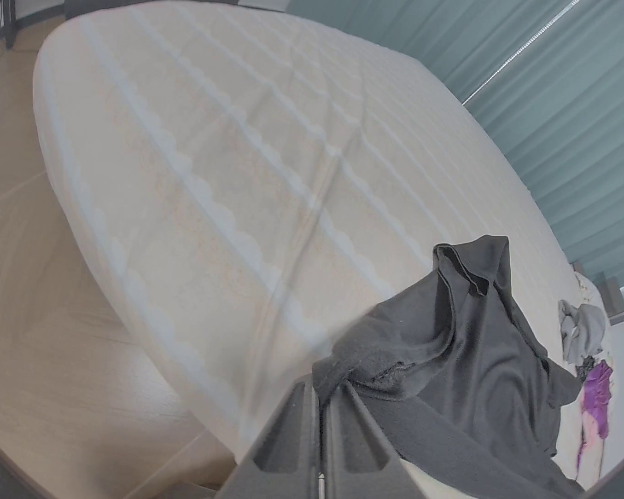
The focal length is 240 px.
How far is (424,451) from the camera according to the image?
0.137 meters

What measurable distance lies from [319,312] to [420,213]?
196 mm

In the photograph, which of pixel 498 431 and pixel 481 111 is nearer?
pixel 498 431

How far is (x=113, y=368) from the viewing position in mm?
373

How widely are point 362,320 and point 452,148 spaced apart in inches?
19.87

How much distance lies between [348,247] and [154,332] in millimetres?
160

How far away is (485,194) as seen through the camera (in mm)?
454

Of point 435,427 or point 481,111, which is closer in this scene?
point 435,427

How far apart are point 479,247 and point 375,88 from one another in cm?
36.2

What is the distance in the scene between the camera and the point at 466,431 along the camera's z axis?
162mm

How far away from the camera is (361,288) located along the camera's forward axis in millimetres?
193

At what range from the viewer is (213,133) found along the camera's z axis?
0.192 metres

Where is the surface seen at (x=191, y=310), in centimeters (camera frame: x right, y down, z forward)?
(-7.4, 3.7, 13.5)

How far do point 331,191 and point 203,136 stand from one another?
126 millimetres

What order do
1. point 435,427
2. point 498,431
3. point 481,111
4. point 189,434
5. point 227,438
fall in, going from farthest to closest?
point 481,111 → point 189,434 → point 498,431 → point 435,427 → point 227,438

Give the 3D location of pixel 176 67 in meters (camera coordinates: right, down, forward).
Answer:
(-0.151, -0.203, 0.206)

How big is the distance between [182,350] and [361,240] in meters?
0.168

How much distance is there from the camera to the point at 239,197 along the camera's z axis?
0.586 ft

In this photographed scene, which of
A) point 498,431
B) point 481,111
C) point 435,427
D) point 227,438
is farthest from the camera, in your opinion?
point 481,111

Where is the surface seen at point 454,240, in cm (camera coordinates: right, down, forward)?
(19.6, -1.4, 29.7)

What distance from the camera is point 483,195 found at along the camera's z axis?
1.449 ft

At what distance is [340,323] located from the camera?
172 millimetres

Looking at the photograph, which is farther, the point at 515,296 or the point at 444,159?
the point at 444,159
